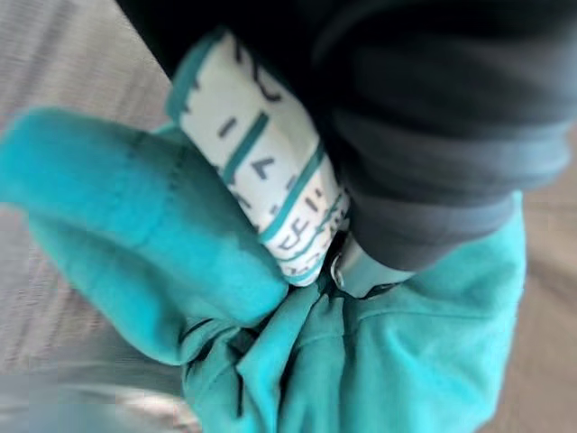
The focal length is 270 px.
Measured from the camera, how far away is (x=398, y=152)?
57 millimetres

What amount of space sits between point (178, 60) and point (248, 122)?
0.033 m

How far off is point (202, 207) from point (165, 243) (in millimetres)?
14

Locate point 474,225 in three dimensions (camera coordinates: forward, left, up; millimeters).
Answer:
(66, -43, 0)

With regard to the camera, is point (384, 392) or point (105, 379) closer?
point (384, 392)

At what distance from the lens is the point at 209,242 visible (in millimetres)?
76

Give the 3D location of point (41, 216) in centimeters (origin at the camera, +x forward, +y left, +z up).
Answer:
(7.8, 7.3, 0.3)

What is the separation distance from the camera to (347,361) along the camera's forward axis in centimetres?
9.2

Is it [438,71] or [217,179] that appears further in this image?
[217,179]

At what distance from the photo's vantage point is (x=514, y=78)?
0.044 m

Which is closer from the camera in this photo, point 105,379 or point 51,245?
point 51,245

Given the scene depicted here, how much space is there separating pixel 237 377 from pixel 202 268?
0.128 feet

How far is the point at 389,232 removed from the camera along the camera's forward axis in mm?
72

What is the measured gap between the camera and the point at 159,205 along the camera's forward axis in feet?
0.236

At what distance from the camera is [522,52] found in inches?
1.64

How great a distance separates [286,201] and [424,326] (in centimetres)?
6.7

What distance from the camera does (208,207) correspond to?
0.075 meters

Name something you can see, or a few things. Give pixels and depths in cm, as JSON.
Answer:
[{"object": "green cloth", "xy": [406, 362], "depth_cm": 8.9}, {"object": "white printed label", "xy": [262, 171], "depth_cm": 6.1}]
